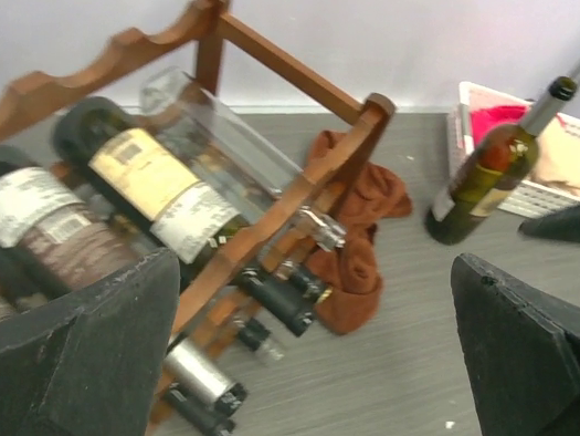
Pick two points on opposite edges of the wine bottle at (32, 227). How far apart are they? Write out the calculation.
Actual size ≈ 6.4 cm
Endpoints: (9, 254), (68, 189)
Apparent size = √((68 − 9)² + (254 − 189)²) = 88 px
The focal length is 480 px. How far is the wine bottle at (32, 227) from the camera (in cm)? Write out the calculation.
Depth = focal length × actual size ÷ apparent size = 480 × 6.4 ÷ 88 = 34.9 cm
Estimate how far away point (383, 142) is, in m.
0.815
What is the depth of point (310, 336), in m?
0.578
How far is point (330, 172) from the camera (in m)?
0.398
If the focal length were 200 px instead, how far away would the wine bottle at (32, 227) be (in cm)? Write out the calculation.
Depth = focal length × actual size ÷ apparent size = 200 × 6.4 ÷ 88 = 14.5 cm
